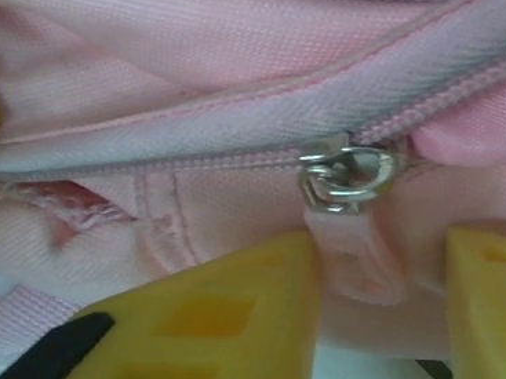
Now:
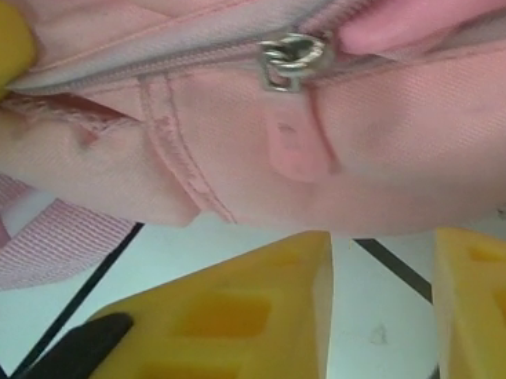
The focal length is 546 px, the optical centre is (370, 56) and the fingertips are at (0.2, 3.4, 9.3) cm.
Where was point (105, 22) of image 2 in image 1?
[88, 80]
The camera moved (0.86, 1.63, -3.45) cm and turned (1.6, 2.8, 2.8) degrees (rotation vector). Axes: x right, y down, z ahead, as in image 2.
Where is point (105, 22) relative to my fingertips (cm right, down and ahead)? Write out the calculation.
Same point in image 1: (88, 80)
Lens distortion: small
With the camera's turn undone = (88, 80) rotated by (-1.6, -2.8, -2.8) degrees = (55, 111)
Parallax in y = 111 - 22 = 89 px
Pixels from centre = 111 - 56 = 55 px
Depth = (focal length * move down - pixels from centre * move ahead) / parallax = (546 * 1.63 - 55 * (-3.45)) / 89 = (889.98 - (-189.75)) / 89 = 1079.73 / 89 = 12.1 cm
Right of the camera = (x - centre x) * depth / focal length = (105 - 370) * 12.1 / 546 = -5.9 cm
Down from the camera = (y - centre y) * depth / focal length = (22 - 56) * 12.1 / 546 = -0.8 cm
Offset = (right, down, depth) - fingertips = (-5.9, -0.8, 12.1) - (0.2, 3.4, 9.3) = (-6.1, -4.2, 2.8) cm
Is that point where the fingertips would close? no
